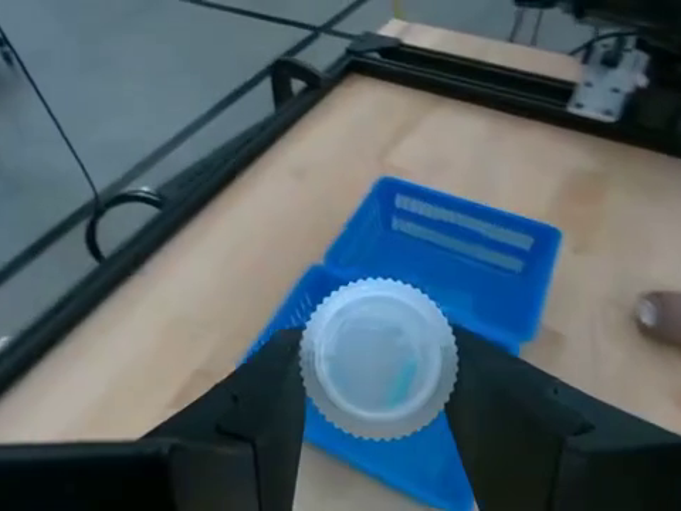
closer: the surface at x=244, y=31 or the ribbed cap @ x=378, y=355 = The ribbed cap @ x=378, y=355.
lens-to-surface at x=54, y=436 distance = 31 cm.
depth of the surface at x=94, y=386 = 34 cm.
distance from camera to the surface at x=172, y=375 = 34 cm.
estimated depth of the surface at x=128, y=63 = 246 cm.
